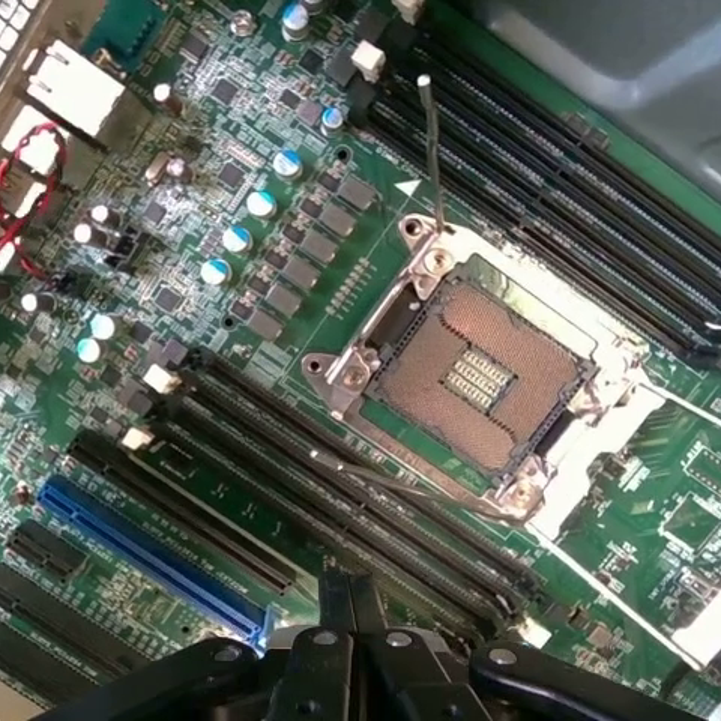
How long would a straight line from the motherboard at pixel <272, 376> to the circuit board at pixel <679, 517> be? Round it. 0.15 meters
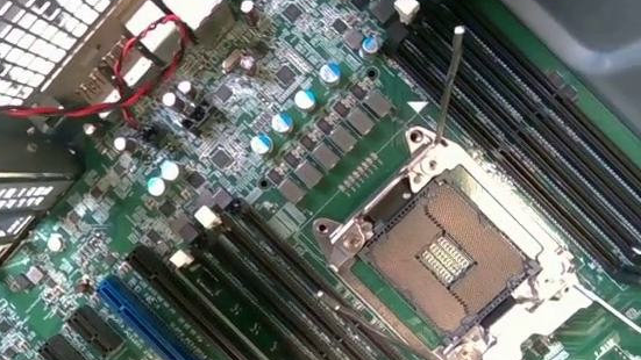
How long would a straight line from the motherboard at pixel <285, 220> to the square processor socket at pixel <440, 252> be? Round it. 0.07 meters
